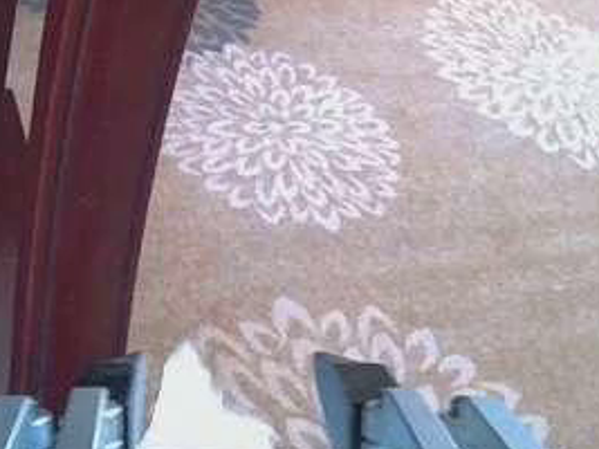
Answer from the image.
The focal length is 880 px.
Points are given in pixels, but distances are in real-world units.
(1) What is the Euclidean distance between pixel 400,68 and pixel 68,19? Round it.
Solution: Around 0.9 m
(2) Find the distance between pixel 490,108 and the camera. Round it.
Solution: Around 1.3 m
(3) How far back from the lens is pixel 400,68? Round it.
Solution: Around 1.3 m
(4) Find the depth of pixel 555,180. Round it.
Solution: Around 1.2 m
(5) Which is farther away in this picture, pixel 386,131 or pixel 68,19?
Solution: Pixel 386,131
